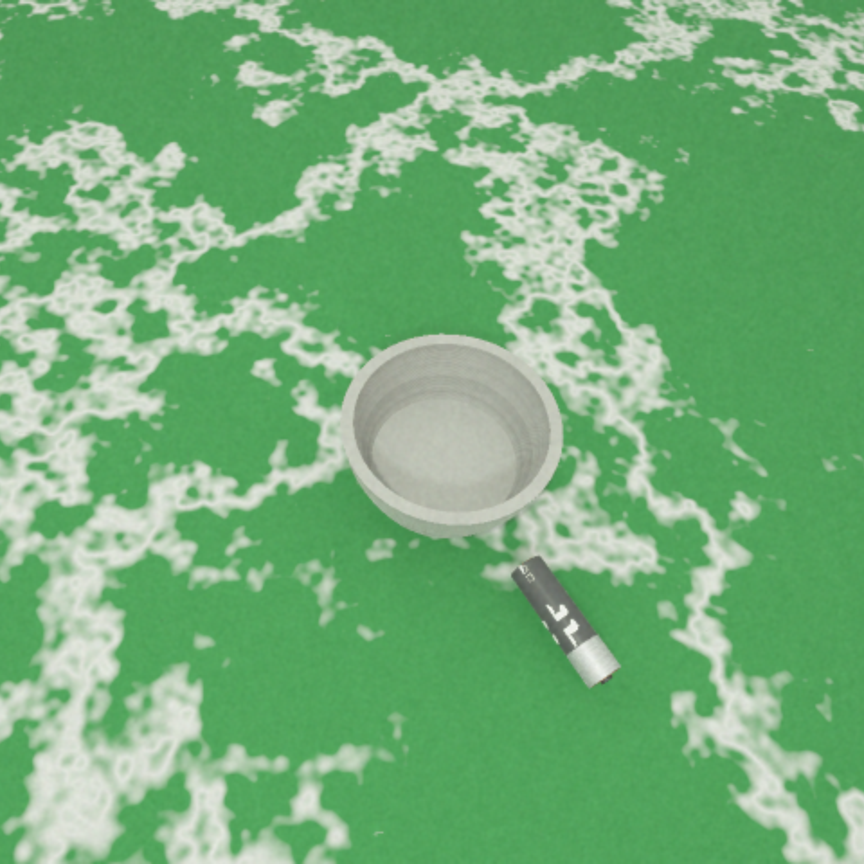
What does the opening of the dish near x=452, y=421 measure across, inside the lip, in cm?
About 8 cm.

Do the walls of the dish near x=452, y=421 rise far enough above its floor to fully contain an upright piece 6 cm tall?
No.

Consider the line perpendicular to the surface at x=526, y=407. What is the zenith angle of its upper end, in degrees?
About 77°.

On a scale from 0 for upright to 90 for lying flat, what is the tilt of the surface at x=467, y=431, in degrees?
About 90°.

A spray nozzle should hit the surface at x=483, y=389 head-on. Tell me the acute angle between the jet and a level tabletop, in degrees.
About 17°.

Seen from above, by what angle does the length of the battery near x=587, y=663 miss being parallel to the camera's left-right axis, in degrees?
About 58°.

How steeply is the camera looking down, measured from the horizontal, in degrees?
About 59°.

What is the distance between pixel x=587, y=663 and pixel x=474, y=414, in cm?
About 11 cm.

